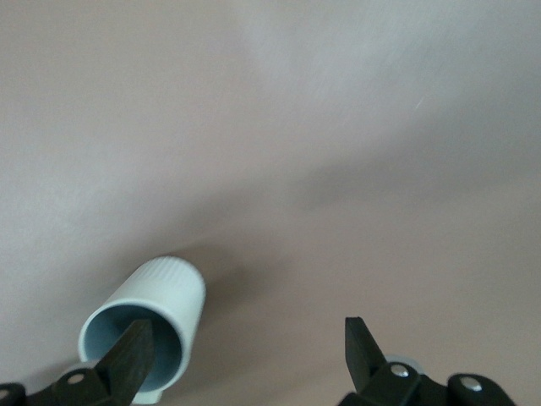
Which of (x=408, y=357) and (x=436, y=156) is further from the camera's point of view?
(x=408, y=357)

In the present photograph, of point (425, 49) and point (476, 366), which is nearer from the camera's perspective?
point (425, 49)

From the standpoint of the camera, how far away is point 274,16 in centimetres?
28.8

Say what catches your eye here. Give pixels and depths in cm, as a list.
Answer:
- cup [169,292]: 26.2 cm

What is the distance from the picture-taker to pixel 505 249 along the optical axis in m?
0.34

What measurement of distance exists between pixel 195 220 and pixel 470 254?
28.9 cm

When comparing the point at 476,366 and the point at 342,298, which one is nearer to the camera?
the point at 342,298

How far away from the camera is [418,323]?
36.0 cm

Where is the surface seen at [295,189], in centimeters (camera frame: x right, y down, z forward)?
(2.2, -1.4, 32.2)

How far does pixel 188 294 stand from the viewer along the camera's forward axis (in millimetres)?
281

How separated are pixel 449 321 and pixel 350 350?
0.28m

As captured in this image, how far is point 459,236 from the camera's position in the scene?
33.9 cm

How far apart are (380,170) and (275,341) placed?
0.701ft

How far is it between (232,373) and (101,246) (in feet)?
0.65

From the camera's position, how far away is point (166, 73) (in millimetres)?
295

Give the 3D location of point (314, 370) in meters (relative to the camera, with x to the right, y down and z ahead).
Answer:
(0.047, 0.189, 0.369)

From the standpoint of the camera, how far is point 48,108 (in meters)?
0.30

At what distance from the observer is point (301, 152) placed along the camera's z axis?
315 millimetres
